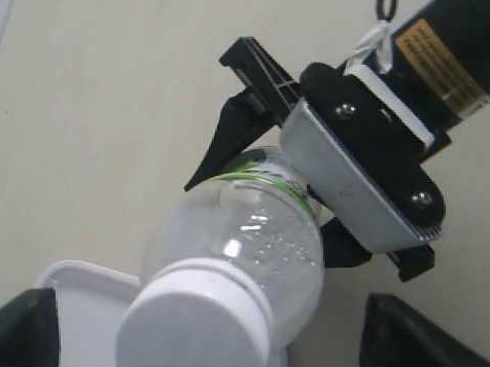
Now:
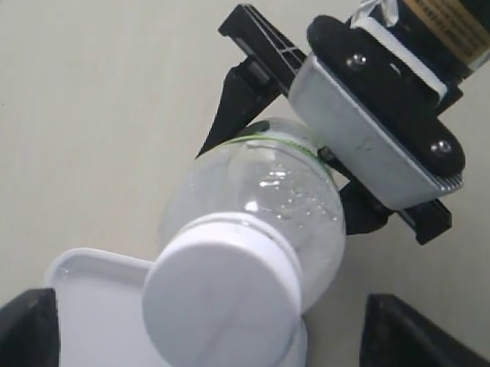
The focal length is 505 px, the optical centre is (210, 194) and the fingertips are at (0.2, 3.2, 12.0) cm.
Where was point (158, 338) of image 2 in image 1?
out of view
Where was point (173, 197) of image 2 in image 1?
[158, 232]
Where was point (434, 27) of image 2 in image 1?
[427, 76]
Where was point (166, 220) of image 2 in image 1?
[149, 254]
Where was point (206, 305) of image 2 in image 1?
[176, 353]
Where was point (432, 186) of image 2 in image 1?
[411, 235]
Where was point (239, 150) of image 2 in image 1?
[226, 189]
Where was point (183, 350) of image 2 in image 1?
out of view
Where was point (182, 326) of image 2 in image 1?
out of view
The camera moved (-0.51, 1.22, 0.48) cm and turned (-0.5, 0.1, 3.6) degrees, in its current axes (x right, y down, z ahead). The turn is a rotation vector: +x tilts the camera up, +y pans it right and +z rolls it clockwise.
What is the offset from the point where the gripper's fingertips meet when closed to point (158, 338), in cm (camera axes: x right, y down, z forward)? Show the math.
Match in image 1: out of view, so can't triangulate
Depth ≈ 12.8 cm
Right of the camera = (x - centre x) * depth / focal length = (158 - 210) * 12.8 / 505 = -1.3 cm
Down from the camera = (y - centre y) * depth / focal length = (338 - 194) * 12.8 / 505 = 3.6 cm
Offset = (right, down, depth) - fingertips = (-1.3, 3.6, 12.8) - (0.2, 3.2, 12.0) = (-1.5, 0.4, 0.8) cm
If I closed now, would that point be between the fingertips? maybe
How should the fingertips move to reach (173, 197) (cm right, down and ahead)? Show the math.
Match in image 1: (158, 232)
Lens distortion: small
Corrected for the turn = (158, 232) rotated by (0.5, -0.1, -3.6) degrees = (159, 231)
Disparity in y = 231 - 197 = 34 px
Pixels from centre = 231 - 194 = 37 px
Depth = (focal length * move down - pixels from centre * move ahead) / disparity = (505 * 1.22 - 37 * 0.48) / 34 = (616.1 - 17.76) / 34 = 598.34 / 34 = 17.6 cm
Right of the camera = (x - centre x) * depth / focal length = (173 - 210) * 17.6 / 505 = -1.3 cm
Down from the camera = (y - centre y) * depth / focal length = (197 - 194) * 17.6 / 505 = 0.1 cm
Offset = (right, down, depth) - fingertips = (-1.3, 0.1, 17.6) - (0.2, 3.2, 12.0) = (-1.5, -3.1, 5.6) cm
If I closed now, would that point be between the fingertips? no
